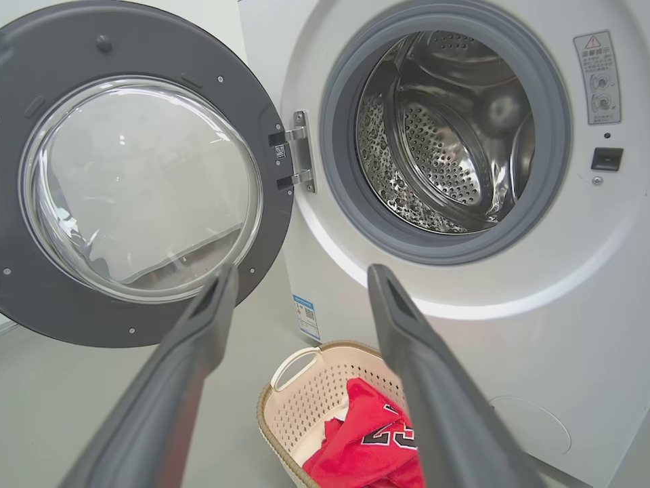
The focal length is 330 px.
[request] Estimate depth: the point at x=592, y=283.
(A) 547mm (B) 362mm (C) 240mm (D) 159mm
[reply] (B)
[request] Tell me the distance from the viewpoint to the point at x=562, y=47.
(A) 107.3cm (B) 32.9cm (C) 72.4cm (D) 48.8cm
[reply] (B)
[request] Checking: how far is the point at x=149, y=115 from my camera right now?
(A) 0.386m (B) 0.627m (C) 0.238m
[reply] (A)
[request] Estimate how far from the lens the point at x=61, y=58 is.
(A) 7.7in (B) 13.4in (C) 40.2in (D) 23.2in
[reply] (B)
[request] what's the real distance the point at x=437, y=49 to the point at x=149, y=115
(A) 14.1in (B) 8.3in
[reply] (A)
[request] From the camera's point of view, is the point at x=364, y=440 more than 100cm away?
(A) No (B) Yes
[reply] (A)
